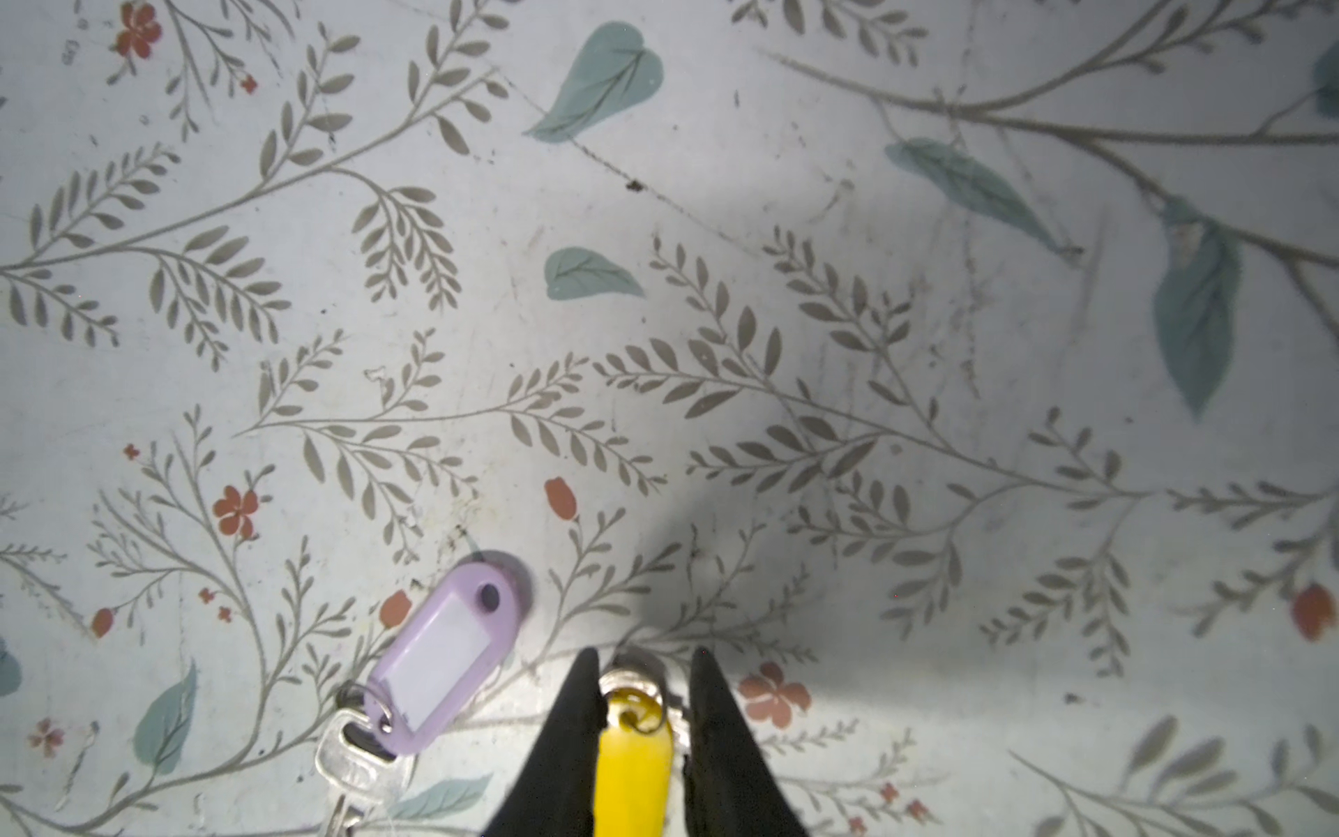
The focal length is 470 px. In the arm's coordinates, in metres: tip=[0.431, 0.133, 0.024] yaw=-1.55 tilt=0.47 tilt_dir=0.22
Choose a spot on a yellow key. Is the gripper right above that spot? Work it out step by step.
Yellow key: at (634, 762)
Going straight down, the gripper lands at: (657, 645)
Error right in the picture ≈ -0.004 m
Error up in the picture ≈ -0.023 m
Picture right, in the arm's axes = (cos(yaw), sin(yaw)) = (cos(-1.55), sin(-1.55)) = (0.021, -1.000)
Picture up, in the arm's axes = (-sin(yaw), cos(yaw)) = (1.000, 0.021)
Move = error right × picture right + error up × picture up = -0.004 × (0.021, -1.000) + (-0.023) × (1.000, 0.021) = (-0.023, 0.004) m
New position = tip + move = (0.431, 0.133) + (-0.023, 0.004) = (0.408, 0.137) m
Length of the move = √((-0.023)² + 0.004²) = 0.023 m
Lined up (within 0.02 m)? 0.023 ≥ 0.02, so no
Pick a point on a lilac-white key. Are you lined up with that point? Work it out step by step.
Lilac-white key: at (457, 637)
Going straight down, the gripper lands at: (657, 645)
Error right in the picture ≈ -0.046 m
Error up in the picture ≈ 0.001 m
Picture right, in the arm's axes = (cos(yaw), sin(yaw)) = (cos(-1.55), sin(-1.55)) = (0.021, -1.000)
Picture up, in the arm's axes = (-sin(yaw), cos(yaw)) = (1.000, 0.021)
Move = error right × picture right + error up × picture up = -0.046 × (0.021, -1.000) + 0.001 × (1.000, 0.021) = (0.000, 0.046) m
New position = tip + move = (0.431, 0.133) + (0.000, 0.046) = (0.431, 0.179) m
Length of the move = √(0.000² + 0.046²) = 0.046 m
Lined up (within 0.02 m)? 0.046 ≥ 0.02, so no
